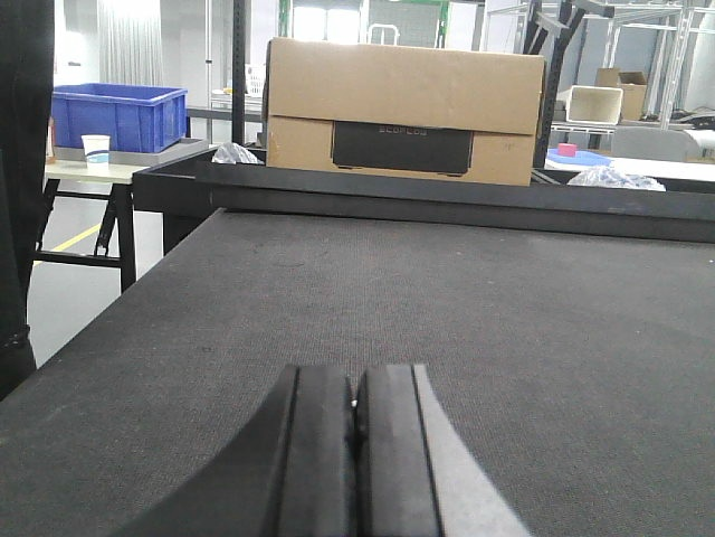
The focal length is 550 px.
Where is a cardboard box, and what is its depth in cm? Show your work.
Position in the image: (402, 105)
Opposite edges: (397, 175), (406, 48)
Apparent span = sqrt((406 - 397)^2 + (175 - 48)^2) = 127 px
Physical span ≈ 21.1 cm
Distance = focal length * physical span / apparent span = 550 * 21.1 / 127 = 91.4 cm
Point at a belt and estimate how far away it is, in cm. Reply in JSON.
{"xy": [446, 302], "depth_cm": 61.3}
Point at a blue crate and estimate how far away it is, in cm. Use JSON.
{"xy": [117, 113], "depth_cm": 143.0}
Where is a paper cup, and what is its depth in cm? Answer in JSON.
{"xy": [96, 147], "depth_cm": 136.1}
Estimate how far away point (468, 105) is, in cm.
91.8
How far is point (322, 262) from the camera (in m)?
0.72
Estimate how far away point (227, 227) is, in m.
0.86
